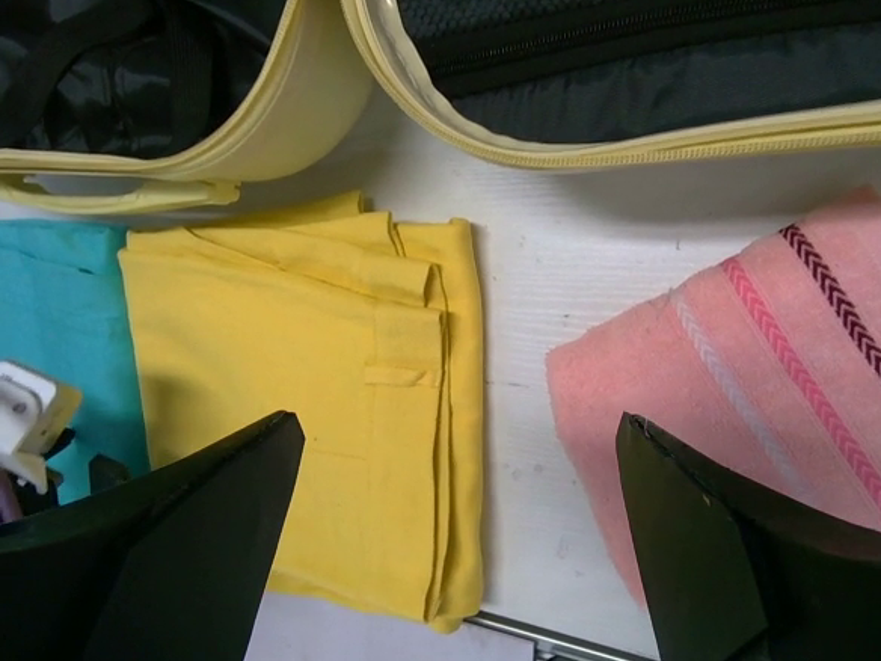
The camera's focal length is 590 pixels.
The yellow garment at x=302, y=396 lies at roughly 371 mm from the camera.
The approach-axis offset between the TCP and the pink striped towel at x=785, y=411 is 69 mm.
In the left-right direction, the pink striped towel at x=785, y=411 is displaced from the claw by 143 mm to the right.
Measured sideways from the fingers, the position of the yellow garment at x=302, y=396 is 108 mm to the left.
